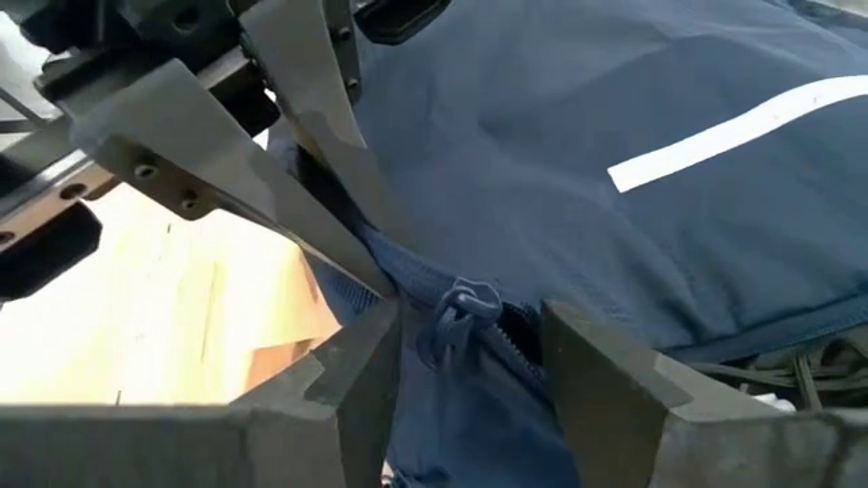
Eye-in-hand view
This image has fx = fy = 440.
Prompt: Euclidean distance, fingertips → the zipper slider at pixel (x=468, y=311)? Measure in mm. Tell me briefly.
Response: The zipper slider at pixel (x=468, y=311) sits 3 mm from the gripper's fingertips.

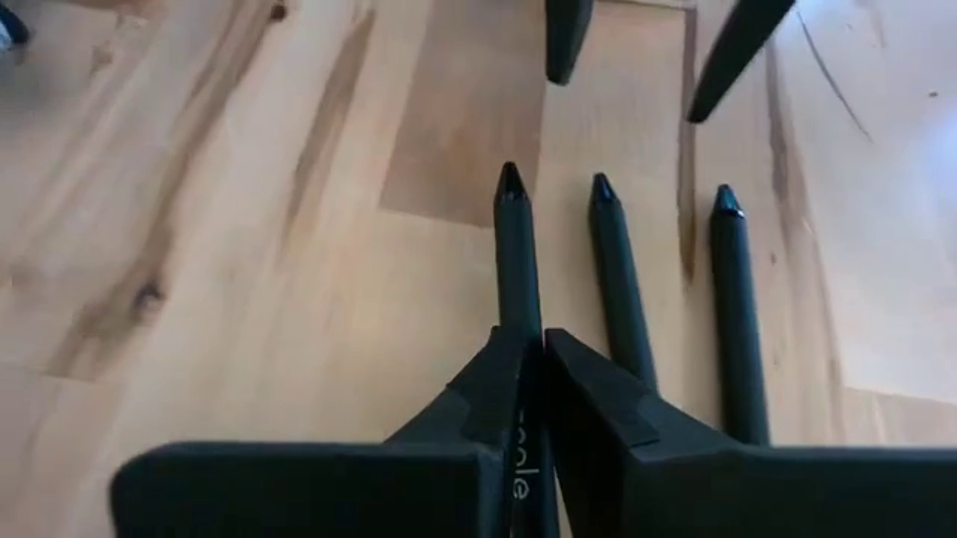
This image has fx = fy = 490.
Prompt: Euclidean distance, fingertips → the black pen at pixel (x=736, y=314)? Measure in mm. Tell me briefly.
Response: The black pen at pixel (x=736, y=314) sits 62 mm from the gripper's fingertips.

